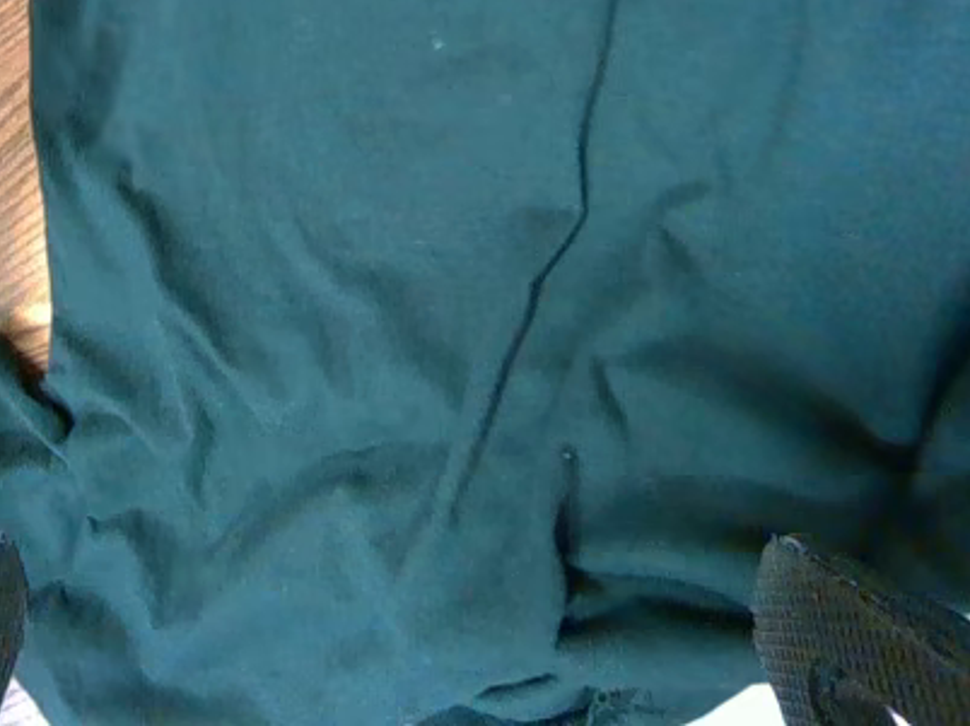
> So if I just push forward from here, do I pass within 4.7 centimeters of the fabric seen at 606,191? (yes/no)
No.
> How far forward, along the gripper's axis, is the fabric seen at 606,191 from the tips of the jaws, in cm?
19.1 centimeters.
